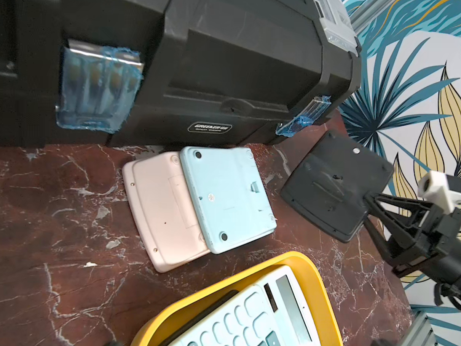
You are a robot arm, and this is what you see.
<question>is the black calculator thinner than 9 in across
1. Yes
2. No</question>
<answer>1</answer>
